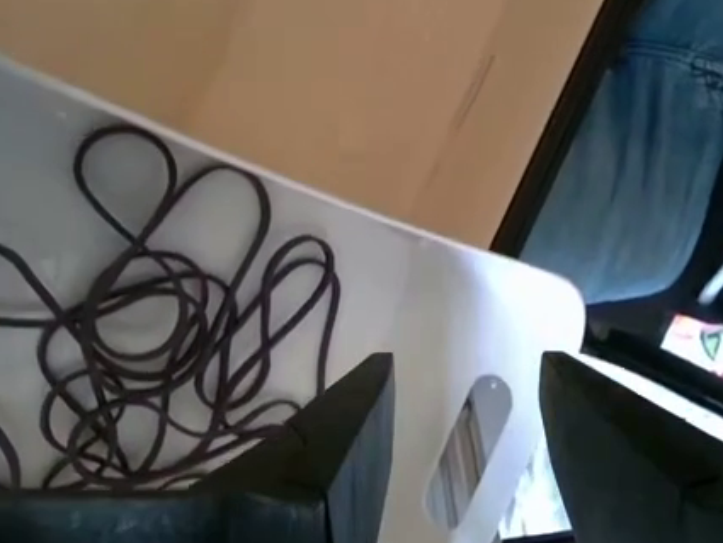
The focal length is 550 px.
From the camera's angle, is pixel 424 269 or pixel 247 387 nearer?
pixel 247 387

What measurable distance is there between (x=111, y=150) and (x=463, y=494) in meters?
0.154

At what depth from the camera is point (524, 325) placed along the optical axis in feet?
0.556

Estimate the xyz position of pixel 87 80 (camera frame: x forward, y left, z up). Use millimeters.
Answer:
(151, 70, 49)

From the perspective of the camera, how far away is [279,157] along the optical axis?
0.186 metres

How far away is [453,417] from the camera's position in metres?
0.196

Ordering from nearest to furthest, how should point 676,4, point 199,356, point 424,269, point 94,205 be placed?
point 94,205 < point 199,356 < point 424,269 < point 676,4

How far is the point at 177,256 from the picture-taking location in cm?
17.5

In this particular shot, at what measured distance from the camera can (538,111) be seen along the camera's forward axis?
24.0cm

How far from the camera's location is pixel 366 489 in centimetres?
7.6

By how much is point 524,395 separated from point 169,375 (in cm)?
11.5

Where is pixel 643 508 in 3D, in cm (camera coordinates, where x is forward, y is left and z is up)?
(6.3, -3.5, -2.9)

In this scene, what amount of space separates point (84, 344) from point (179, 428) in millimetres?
44

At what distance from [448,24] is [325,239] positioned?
0.297 ft

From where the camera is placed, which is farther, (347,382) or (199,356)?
(199,356)

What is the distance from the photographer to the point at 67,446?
17.5 cm

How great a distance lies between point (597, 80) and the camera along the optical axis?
0.253 meters
